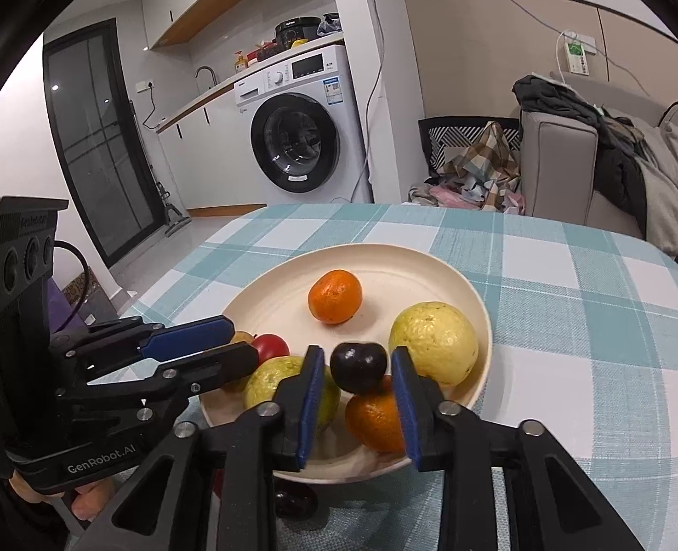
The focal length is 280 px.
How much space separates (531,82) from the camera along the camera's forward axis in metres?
0.566

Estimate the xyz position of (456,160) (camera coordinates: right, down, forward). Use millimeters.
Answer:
(599, -603, 1285)

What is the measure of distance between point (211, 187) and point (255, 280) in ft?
6.244

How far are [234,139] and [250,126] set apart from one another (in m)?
0.297

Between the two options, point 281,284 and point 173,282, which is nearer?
point 281,284

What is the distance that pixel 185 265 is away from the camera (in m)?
0.378

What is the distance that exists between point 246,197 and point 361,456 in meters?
1.791

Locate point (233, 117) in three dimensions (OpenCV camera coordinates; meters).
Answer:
(-0.602, -0.887, 1.329)

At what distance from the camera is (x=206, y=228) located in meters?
1.863

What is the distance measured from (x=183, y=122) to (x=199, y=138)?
223 millimetres

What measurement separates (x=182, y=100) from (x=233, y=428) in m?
2.658

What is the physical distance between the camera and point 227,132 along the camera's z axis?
1.418 m

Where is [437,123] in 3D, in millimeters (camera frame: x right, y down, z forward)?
(498, -800, 1256)

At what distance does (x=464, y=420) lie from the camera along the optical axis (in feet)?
0.220

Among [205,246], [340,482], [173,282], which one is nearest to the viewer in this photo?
[340,482]

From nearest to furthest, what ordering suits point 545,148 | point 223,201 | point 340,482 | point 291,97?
point 340,482
point 545,148
point 291,97
point 223,201

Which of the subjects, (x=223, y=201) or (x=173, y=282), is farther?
(x=223, y=201)

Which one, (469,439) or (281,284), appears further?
(281,284)

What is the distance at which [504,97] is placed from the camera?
1018mm

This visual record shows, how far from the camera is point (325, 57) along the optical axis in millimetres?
849

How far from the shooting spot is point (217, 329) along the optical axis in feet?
0.517

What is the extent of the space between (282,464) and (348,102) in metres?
1.149

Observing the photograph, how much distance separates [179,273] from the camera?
1.184 ft
